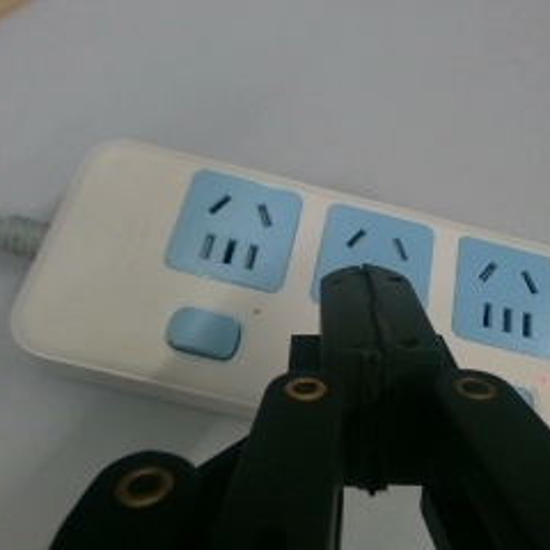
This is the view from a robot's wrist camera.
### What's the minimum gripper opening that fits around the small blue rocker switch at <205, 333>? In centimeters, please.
About 1.1 centimeters.

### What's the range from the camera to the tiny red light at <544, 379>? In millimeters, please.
About 143 millimeters.

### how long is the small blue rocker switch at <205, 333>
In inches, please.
About 0.8 inches.

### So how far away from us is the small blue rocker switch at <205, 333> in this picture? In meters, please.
About 0.132 meters.

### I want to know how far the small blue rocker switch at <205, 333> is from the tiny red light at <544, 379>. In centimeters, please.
About 9.7 centimeters.

